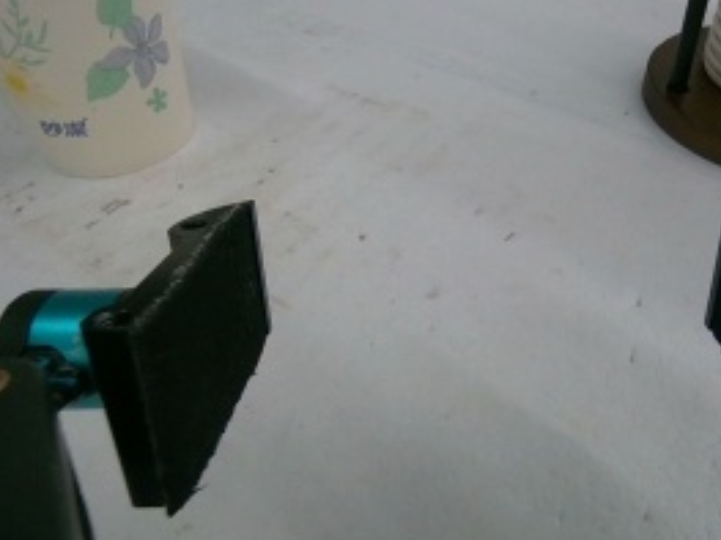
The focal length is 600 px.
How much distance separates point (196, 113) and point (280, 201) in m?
0.070

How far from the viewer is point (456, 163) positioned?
0.205 metres

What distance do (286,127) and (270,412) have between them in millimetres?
124

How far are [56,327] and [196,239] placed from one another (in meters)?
0.021

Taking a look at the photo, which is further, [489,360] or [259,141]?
[259,141]

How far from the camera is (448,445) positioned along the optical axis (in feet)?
0.434

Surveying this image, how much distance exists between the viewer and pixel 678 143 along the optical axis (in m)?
0.202

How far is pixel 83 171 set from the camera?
21.7 centimetres

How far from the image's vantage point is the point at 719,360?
0.138 meters

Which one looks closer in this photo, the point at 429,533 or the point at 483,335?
the point at 429,533

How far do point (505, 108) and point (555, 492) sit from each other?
0.507 ft

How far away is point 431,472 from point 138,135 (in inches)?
5.90

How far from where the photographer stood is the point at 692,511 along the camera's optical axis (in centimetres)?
11.5

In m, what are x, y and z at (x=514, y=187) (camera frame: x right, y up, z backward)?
(0.051, 0.027, -0.194)

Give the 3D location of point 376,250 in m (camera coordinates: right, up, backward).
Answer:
(0.005, 0.006, -0.178)

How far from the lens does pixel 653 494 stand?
0.118 meters

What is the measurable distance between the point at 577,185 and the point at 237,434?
0.426 ft

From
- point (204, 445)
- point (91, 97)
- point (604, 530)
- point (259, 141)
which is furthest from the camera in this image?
point (259, 141)

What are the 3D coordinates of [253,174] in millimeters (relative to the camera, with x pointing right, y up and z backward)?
(-36, 33, -211)

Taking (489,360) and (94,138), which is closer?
(489,360)

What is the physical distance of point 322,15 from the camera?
0.996 feet

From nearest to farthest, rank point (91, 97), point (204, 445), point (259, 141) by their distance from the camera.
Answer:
point (204, 445), point (91, 97), point (259, 141)

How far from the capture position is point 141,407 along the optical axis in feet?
0.237
